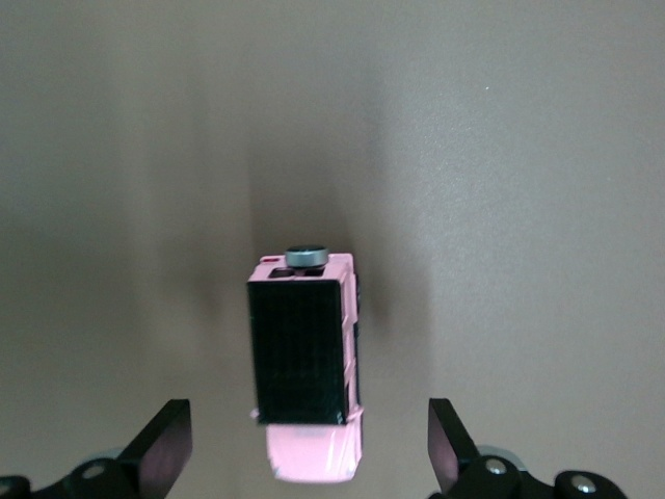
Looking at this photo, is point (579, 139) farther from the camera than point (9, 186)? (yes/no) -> No
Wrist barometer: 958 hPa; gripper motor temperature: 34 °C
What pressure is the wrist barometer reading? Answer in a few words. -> 958 hPa
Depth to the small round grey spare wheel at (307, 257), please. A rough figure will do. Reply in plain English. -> The small round grey spare wheel at (307, 257) has a depth from the camera of 19 cm.
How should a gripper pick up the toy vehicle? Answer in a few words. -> Gently, by its two long sides
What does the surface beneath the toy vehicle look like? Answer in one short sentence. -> It is a plain grey surface with a slight sheen and soft shadows.
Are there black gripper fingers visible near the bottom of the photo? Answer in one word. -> Yes
